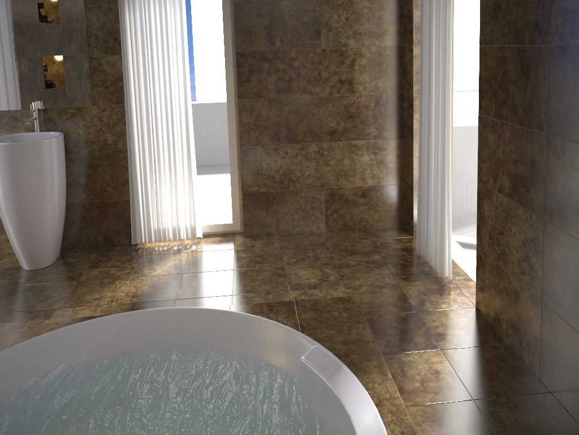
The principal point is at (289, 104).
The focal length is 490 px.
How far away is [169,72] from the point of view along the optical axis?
11.6ft

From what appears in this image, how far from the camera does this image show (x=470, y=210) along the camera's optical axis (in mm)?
3523

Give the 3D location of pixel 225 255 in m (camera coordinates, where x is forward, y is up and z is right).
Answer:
(3.45, -1.06, -0.45)

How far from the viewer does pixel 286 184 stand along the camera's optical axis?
3746mm

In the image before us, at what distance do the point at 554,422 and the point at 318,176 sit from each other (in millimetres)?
2157

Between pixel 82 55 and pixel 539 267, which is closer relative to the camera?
pixel 539 267

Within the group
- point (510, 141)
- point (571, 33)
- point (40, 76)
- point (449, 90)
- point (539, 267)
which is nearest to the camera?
point (571, 33)

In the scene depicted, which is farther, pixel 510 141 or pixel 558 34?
pixel 510 141

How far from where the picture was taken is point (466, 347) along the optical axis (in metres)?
2.34

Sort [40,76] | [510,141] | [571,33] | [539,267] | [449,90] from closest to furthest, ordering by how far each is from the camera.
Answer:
[571,33] → [539,267] → [510,141] → [449,90] → [40,76]

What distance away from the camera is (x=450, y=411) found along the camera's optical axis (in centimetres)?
194

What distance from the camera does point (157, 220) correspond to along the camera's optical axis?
3.63 m

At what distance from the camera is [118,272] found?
10.7 feet

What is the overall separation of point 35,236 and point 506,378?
287 cm

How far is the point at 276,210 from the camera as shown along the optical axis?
148 inches

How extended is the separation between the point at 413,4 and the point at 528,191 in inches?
68.1

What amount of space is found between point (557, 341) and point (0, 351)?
95.0 inches

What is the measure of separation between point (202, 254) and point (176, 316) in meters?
1.14

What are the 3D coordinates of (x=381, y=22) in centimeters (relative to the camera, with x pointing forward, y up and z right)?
(366, 62, 69)

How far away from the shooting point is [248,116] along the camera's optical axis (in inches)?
144

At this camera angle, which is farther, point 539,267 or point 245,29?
point 245,29

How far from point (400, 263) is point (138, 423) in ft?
6.33

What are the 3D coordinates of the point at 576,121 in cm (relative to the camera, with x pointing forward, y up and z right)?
(179, -6, 105)
